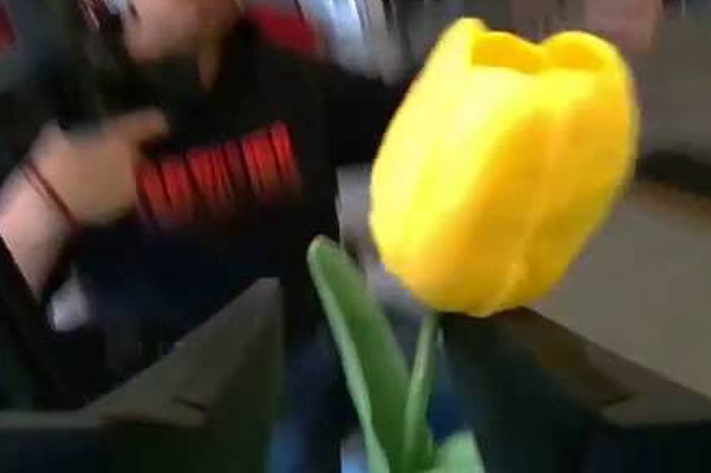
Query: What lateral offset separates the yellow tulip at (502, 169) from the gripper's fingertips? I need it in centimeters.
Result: 1.6 to the right
